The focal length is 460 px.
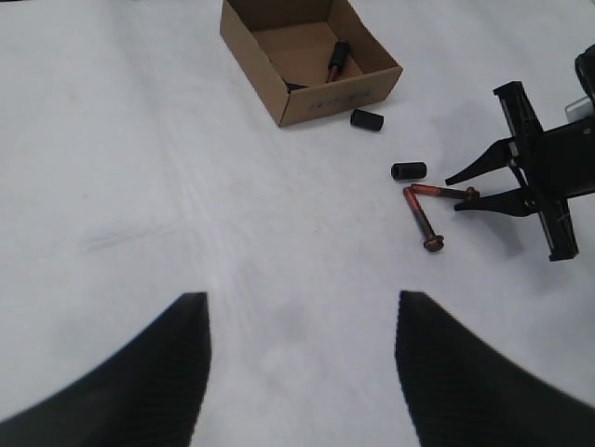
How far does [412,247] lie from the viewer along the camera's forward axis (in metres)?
0.45

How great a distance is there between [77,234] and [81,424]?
33.9 cm

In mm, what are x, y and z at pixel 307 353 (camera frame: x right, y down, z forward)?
(8, 103, 373)

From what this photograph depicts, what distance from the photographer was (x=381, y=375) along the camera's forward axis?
1.244 feet

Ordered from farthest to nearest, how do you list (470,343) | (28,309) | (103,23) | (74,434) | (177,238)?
(103,23), (177,238), (28,309), (470,343), (74,434)

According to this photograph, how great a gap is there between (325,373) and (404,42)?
0.45 meters

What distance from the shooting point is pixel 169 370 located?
0.08 metres

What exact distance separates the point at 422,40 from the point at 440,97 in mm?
102

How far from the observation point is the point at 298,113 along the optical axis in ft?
1.54

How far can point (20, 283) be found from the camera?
34.2 cm

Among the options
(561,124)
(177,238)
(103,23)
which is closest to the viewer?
(177,238)

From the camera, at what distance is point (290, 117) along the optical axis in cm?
47.0

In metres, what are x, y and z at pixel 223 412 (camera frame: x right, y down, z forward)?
(-0.052, 0.134, 0.337)

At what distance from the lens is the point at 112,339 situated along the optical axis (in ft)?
1.12

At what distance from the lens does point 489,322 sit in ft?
1.41

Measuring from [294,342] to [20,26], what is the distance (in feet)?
1.33

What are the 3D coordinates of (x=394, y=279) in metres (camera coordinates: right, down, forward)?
(0.089, 0.052, 0.425)

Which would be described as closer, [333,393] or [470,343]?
[470,343]

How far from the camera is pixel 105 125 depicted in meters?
0.42

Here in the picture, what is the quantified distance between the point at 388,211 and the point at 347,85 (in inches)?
5.41

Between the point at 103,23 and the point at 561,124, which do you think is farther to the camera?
the point at 561,124

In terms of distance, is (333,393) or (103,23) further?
(103,23)

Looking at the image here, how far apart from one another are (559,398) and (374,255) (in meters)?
0.36
